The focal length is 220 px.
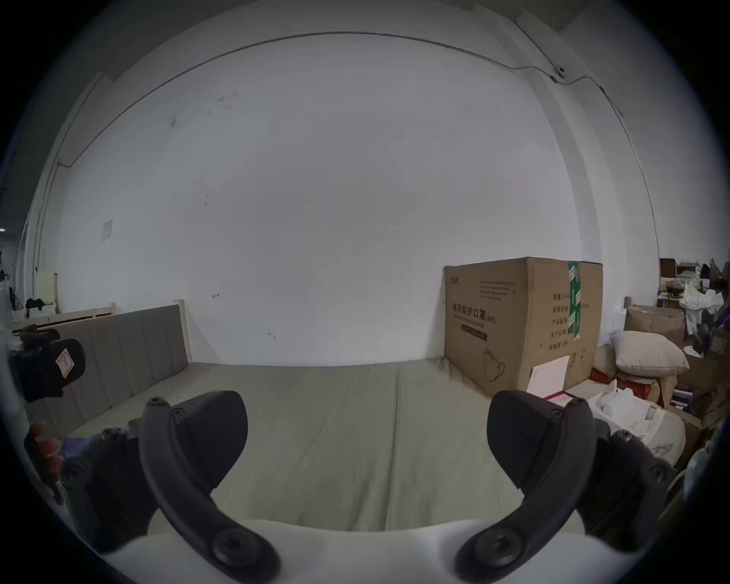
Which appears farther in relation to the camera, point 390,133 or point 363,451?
point 390,133

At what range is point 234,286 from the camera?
3.361 feet

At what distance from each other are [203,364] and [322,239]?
1.00 meters

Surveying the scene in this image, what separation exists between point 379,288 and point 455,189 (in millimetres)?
717

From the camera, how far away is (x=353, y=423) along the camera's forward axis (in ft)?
1.89

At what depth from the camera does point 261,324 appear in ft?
3.43

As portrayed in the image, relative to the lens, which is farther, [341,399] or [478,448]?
[341,399]

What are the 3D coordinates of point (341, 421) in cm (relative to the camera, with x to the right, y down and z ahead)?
(-7.3, 39.9, 59.1)

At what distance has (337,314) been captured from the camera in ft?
3.52

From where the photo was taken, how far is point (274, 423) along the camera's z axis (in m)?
0.55

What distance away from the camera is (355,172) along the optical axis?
1.04m

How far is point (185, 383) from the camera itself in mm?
717

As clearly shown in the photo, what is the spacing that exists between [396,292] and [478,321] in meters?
0.44

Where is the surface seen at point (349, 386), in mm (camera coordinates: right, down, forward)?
(-63, 387, 830)

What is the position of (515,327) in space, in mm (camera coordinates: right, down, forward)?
(469, 108, 561)

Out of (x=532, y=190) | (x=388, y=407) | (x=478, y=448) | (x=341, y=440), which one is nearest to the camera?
(x=478, y=448)

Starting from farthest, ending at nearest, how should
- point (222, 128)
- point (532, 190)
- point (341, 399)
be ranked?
point (532, 190)
point (222, 128)
point (341, 399)

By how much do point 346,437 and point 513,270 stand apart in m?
0.70

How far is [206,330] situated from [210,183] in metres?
0.87

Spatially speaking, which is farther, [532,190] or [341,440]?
[532,190]

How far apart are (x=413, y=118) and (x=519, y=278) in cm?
115.0

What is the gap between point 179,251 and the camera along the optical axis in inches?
38.62

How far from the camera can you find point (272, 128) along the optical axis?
980 millimetres
